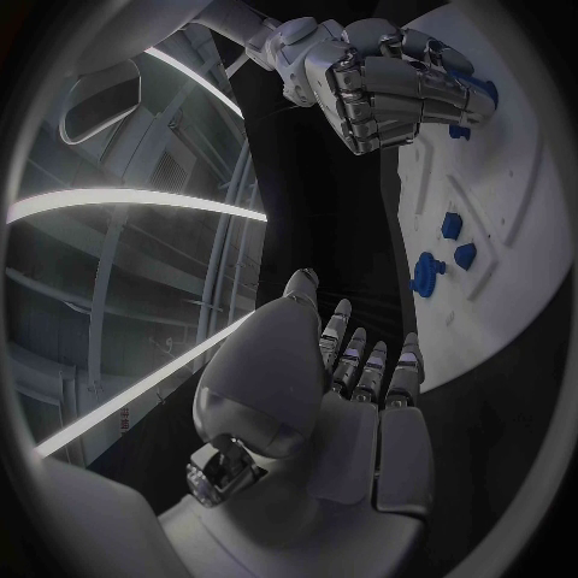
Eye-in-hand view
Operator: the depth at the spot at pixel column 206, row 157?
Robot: 2118 mm
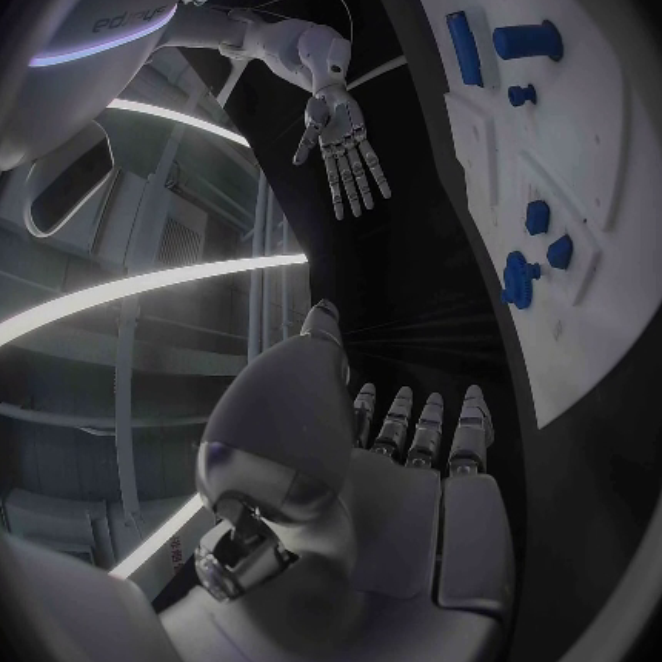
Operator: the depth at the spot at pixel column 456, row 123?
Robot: 231 mm
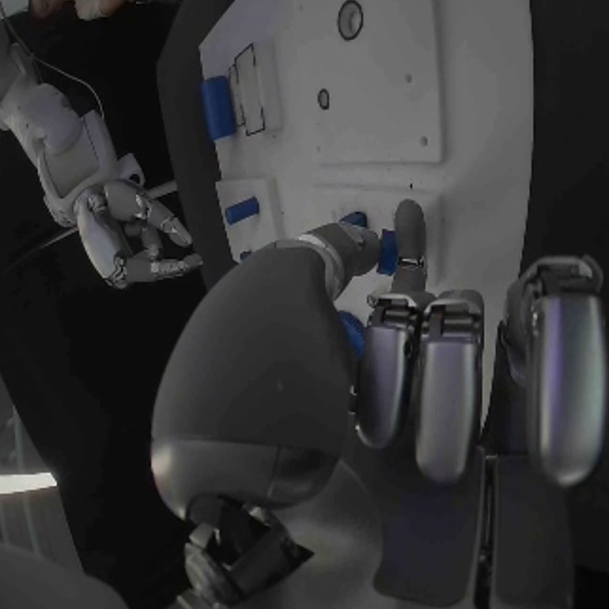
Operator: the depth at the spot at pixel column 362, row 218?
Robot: 172 mm
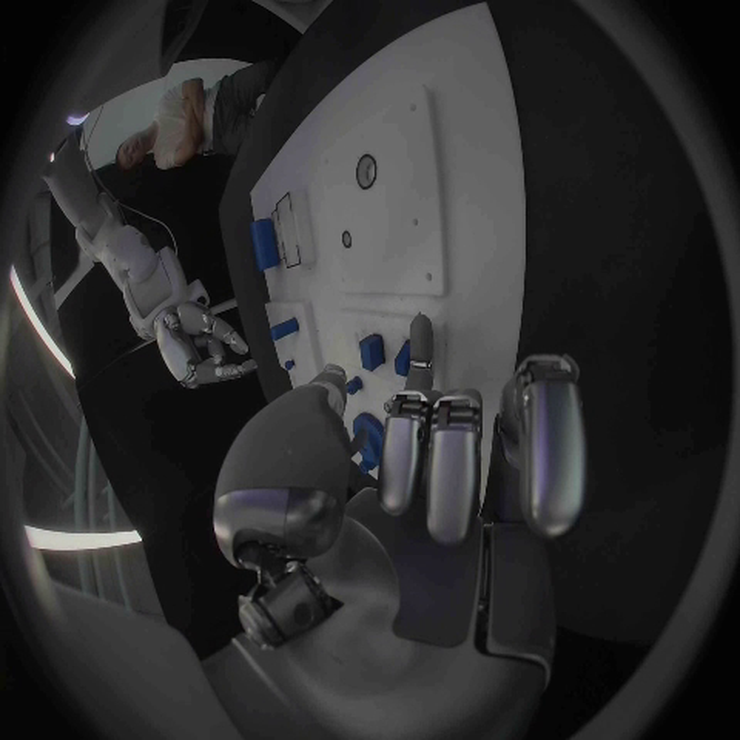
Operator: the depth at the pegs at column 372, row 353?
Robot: 174 mm
